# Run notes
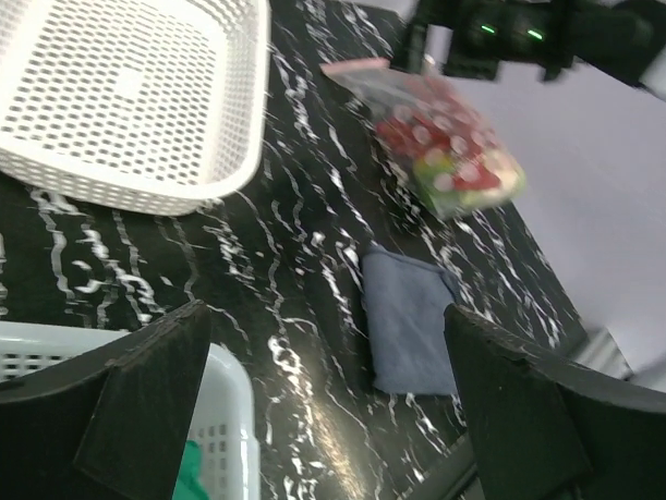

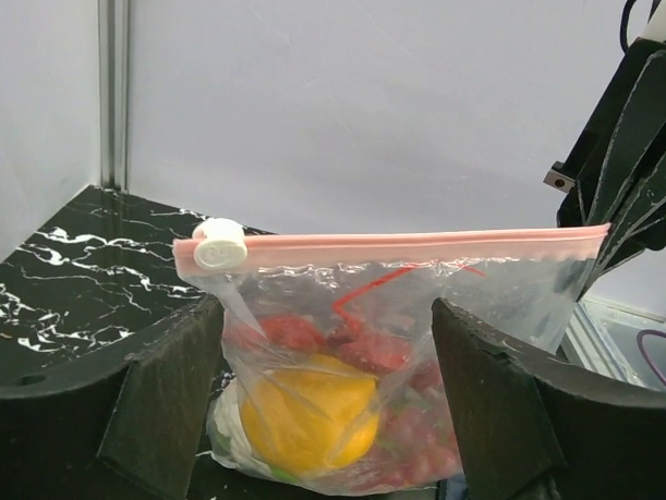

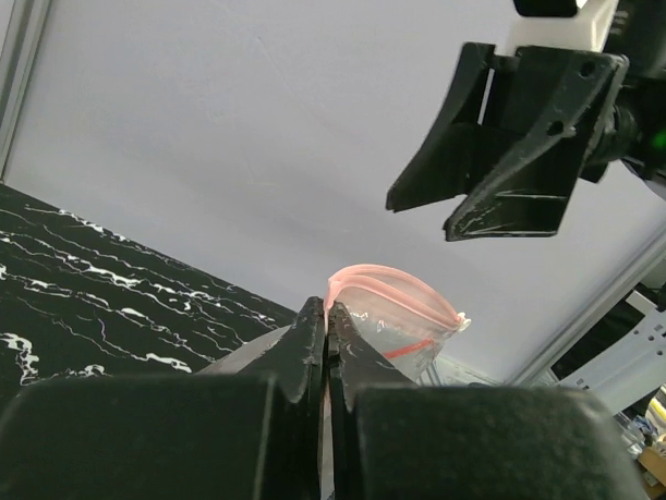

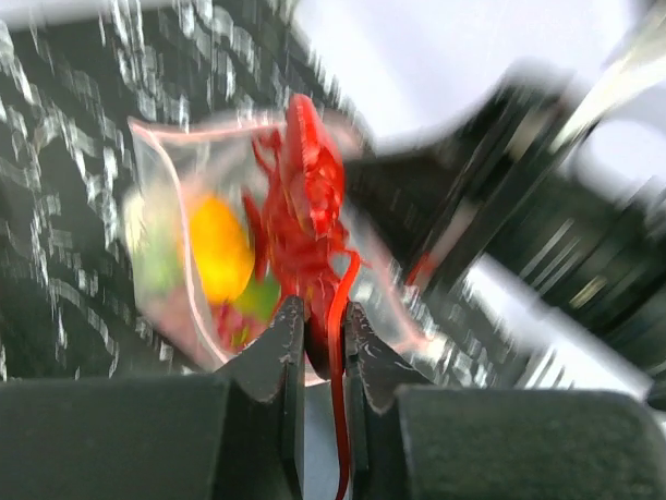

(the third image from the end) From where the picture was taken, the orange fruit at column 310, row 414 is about 22 centimetres away.
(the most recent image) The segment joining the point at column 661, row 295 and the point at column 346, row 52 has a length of 64 centimetres.
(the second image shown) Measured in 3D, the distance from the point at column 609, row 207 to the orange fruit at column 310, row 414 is 19 centimetres.
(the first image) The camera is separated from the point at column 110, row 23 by 47 centimetres.
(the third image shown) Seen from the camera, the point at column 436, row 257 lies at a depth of 77 centimetres.
